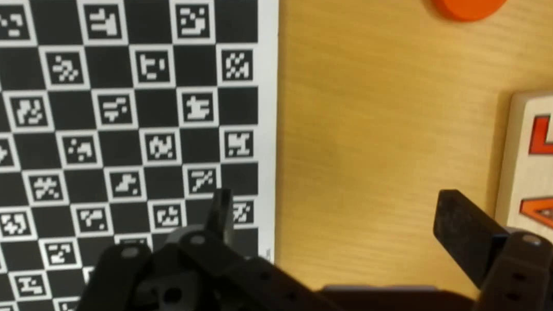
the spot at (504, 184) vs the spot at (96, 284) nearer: The spot at (96, 284).
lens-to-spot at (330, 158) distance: 209 mm.
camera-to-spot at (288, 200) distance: 218 mm.
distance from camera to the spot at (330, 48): 187 mm.
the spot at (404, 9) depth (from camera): 183 mm.
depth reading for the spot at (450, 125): 206 mm.
